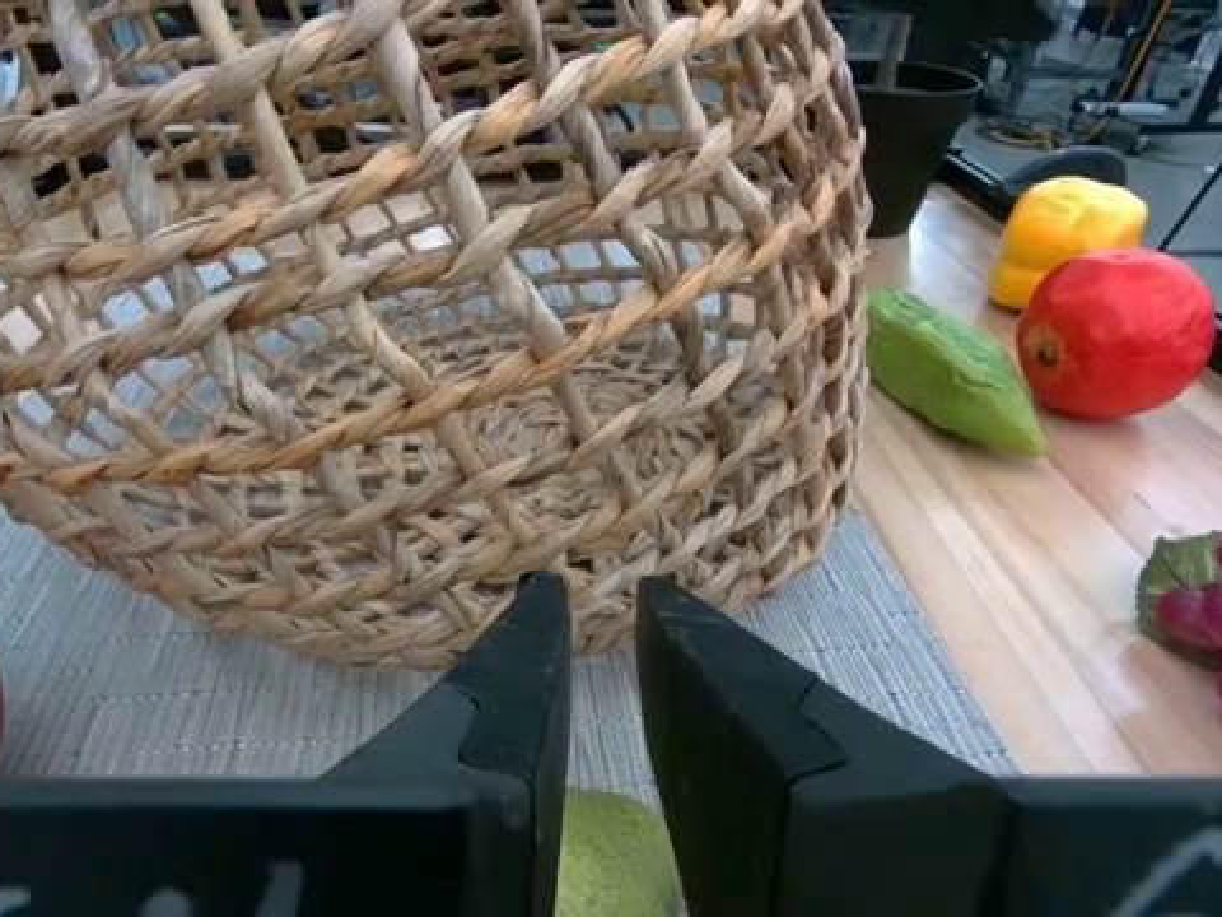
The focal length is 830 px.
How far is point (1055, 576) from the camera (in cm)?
29.5
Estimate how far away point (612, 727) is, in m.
0.240
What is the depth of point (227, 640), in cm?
26.4
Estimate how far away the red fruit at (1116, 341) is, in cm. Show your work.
True size ≈ 7.4 cm
Endpoints: (1116, 250), (1116, 416)
Size in pixels = 416 − 250 = 166 px
Depth = focal length × true size / size in pixels = 830 × 7.4 / 166 = 37.0 cm
